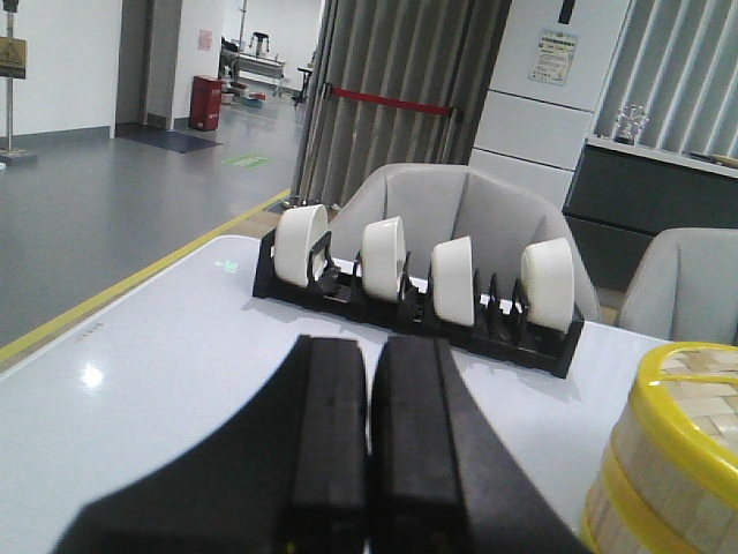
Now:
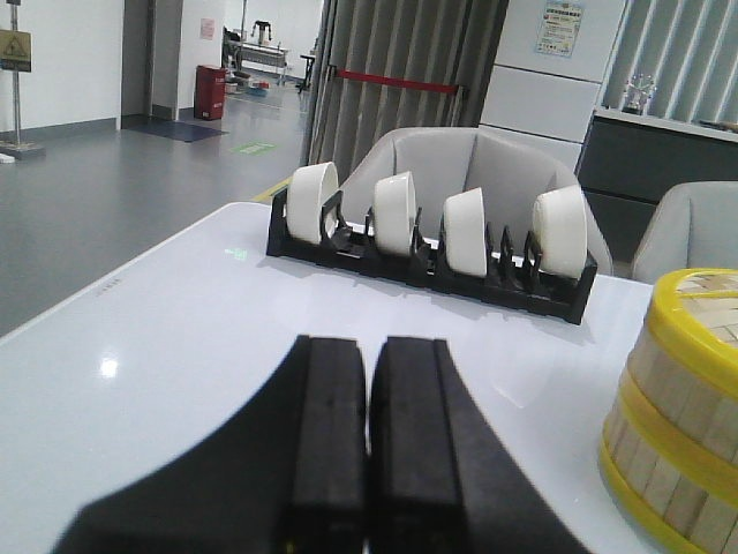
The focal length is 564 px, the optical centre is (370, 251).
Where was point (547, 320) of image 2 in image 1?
[533, 373]
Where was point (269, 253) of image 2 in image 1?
[255, 294]
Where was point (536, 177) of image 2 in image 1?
[526, 218]
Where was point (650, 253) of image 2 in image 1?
[638, 298]
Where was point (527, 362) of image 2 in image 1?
[511, 422]
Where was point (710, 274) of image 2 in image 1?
[695, 350]
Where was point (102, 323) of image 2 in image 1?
[80, 376]
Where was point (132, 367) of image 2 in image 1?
[108, 428]
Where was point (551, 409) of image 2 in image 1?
[534, 476]
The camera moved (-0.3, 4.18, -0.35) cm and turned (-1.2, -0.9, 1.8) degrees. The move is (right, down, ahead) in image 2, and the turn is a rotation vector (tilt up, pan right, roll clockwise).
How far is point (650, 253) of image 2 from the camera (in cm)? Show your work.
Same point in image 1: (638, 298)
Lens distortion: small
Corrected for the turn = (638, 298) rotated by (1.2, 0.9, -1.8) degrees = (650, 278)
Shift in y = 278 − 253 = 25 px
Pixels from centre = 278 − 251 = 27 px
Depth = (focal length × move down − pixels from centre × move ahead) ÷ shift = (564 × 4.18 − 27 × (-0.35)) ÷ 25 = (2357.52 − (-9.45)) ÷ 25 = 2366.97 ÷ 25 = 94.7 cm
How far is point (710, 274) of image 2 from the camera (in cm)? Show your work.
Same point in image 1: (695, 350)
Lens distortion: small
Corrected for the turn = (695, 350) rotated by (1.2, 0.9, -1.8) degrees = (709, 328)
Shift in y = 328 − 274 = 54 px
Pixels from centre = 328 − 251 = 77 px
Depth = (focal length × move down − pixels from centre × move ahead) ÷ shift = (564 × 4.18 − 77 × (-0.35)) ÷ 54 = (2357.52 − (-26.95)) ÷ 54 = 2384.47 ÷ 54 = 44.2 cm
